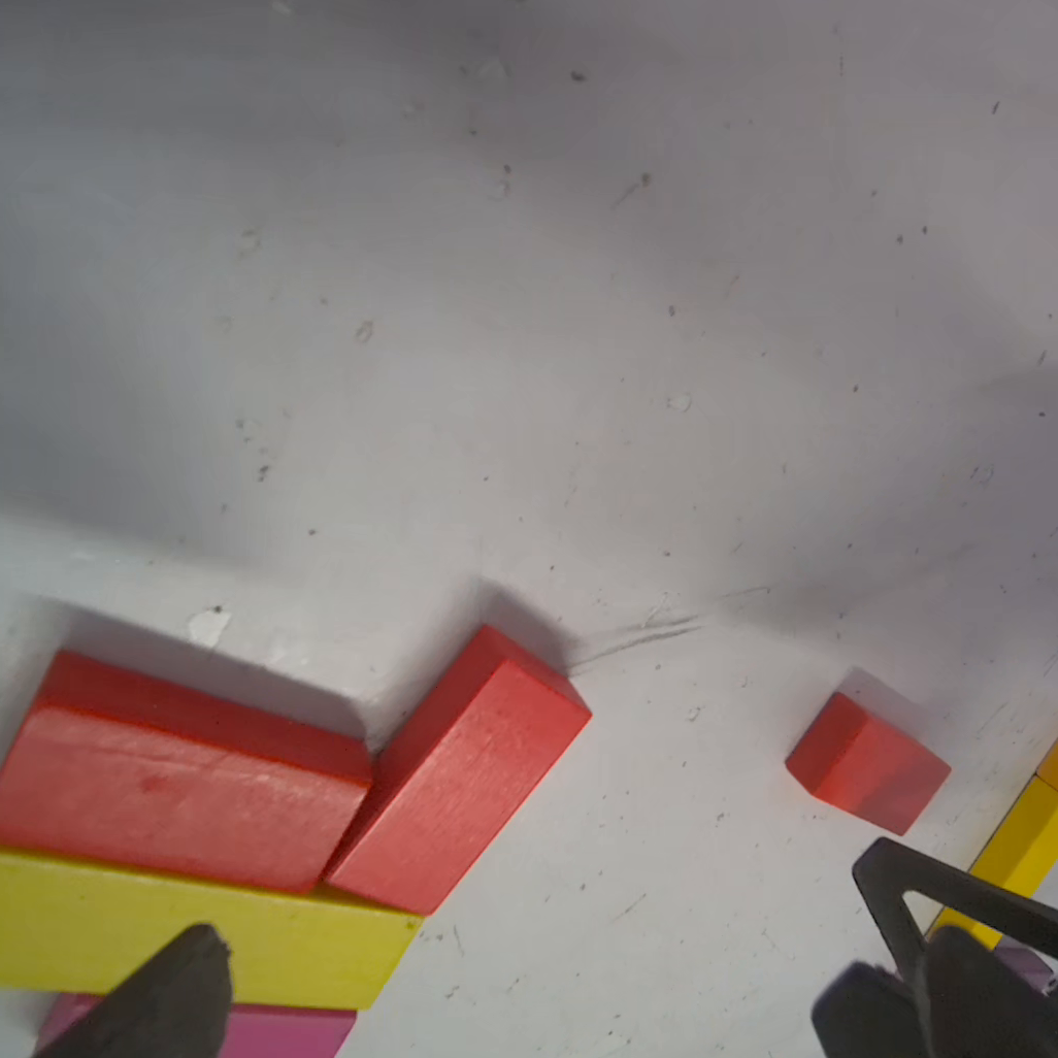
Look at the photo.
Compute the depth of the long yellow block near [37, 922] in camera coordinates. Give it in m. 0.126 m
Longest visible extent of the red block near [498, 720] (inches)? 2.5 in
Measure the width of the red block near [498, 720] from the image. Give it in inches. 1.3 in
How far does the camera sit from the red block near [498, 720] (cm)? 15.0 cm
